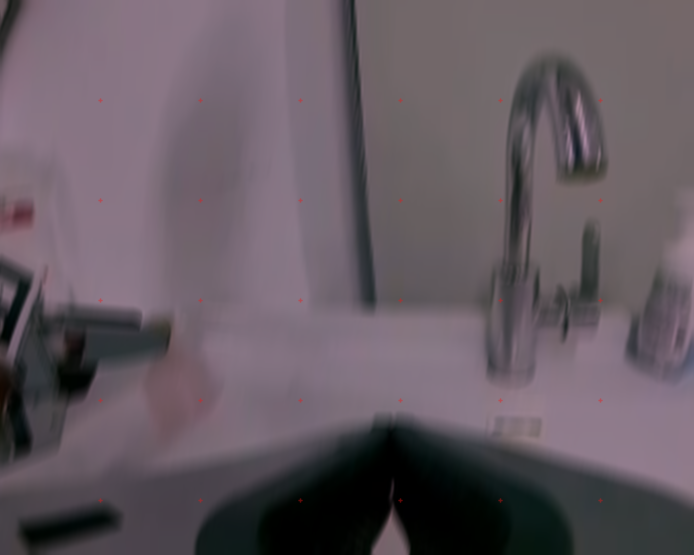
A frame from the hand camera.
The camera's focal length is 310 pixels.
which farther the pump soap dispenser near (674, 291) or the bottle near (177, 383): the bottle
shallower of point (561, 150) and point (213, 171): point (561, 150)
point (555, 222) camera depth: 38.7 centimetres
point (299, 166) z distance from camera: 39.5 centimetres
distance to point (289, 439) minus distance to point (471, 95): -13.2 centimetres
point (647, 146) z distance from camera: 29.8 centimetres
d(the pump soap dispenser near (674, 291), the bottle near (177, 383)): 47.9 centimetres
